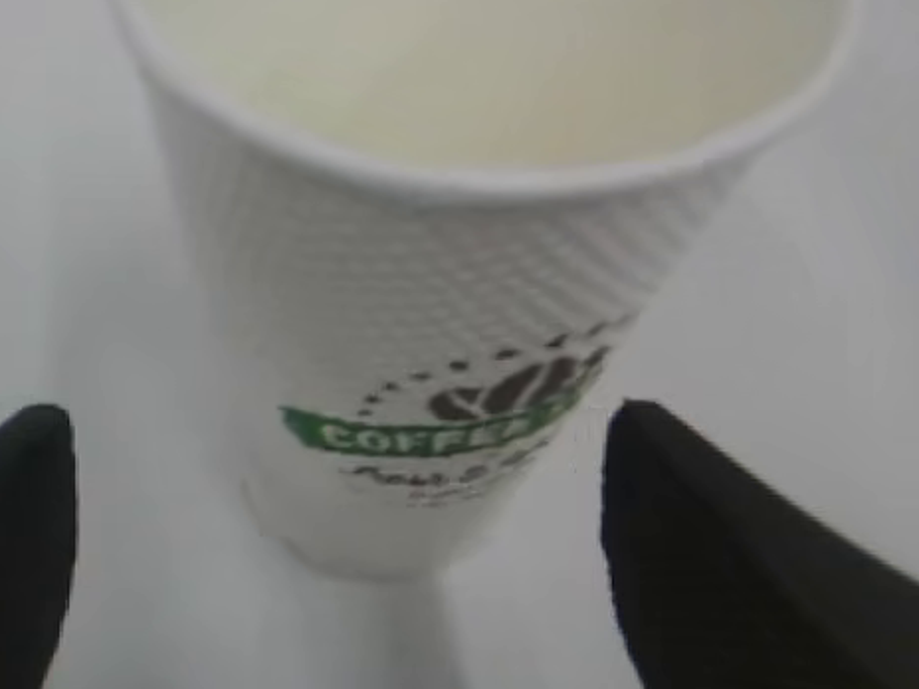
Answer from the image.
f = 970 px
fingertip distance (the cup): 45 mm
